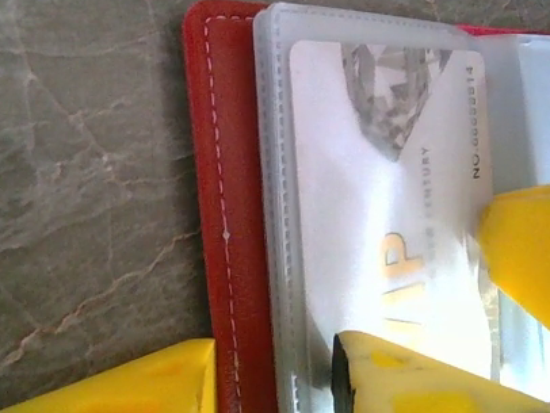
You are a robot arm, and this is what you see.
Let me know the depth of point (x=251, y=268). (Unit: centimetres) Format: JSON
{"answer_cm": 9.4}

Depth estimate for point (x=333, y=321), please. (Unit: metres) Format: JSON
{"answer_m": 0.097}

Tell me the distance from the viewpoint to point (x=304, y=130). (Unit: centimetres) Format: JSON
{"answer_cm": 9.1}

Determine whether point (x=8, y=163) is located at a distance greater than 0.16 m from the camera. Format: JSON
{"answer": false}

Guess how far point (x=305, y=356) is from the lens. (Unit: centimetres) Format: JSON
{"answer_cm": 9.4}

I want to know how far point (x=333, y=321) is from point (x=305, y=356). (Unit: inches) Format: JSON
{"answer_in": 0.3}

